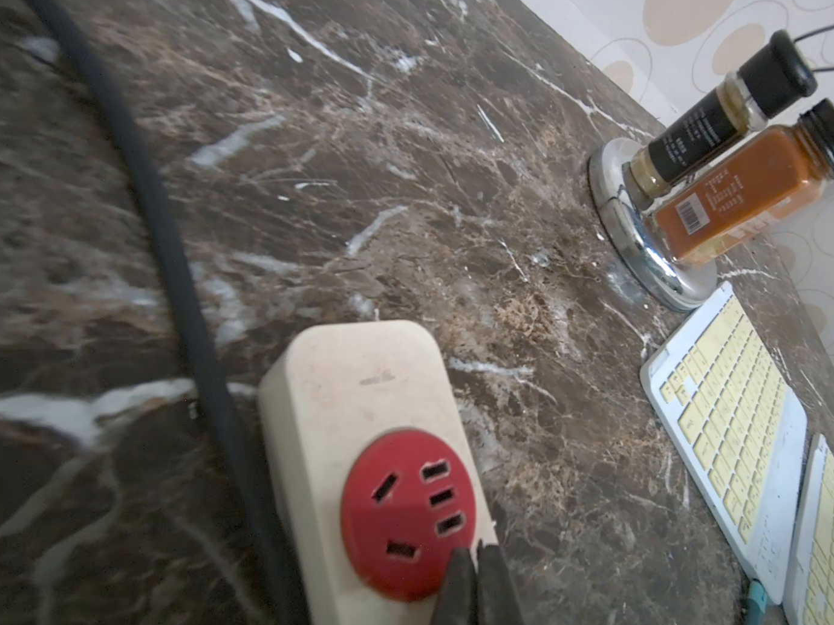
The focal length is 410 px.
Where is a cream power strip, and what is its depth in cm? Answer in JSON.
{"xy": [374, 471], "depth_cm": 9.7}
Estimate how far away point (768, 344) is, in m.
0.436
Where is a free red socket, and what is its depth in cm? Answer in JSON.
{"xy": [406, 501], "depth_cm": 9.8}
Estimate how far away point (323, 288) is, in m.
0.142
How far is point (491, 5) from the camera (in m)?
0.327
